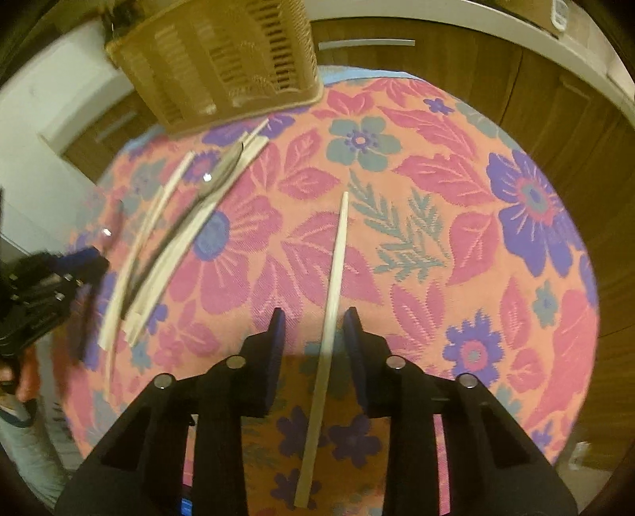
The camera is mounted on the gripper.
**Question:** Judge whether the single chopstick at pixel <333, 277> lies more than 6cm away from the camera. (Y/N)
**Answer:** Y

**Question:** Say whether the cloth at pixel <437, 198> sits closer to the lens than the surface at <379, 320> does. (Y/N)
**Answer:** N

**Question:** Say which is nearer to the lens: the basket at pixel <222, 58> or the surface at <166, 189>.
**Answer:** basket at pixel <222, 58>

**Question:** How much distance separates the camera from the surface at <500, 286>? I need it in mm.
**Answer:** 118

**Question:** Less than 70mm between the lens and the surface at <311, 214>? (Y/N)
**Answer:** N

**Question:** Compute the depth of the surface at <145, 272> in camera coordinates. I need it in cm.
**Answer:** 15.9

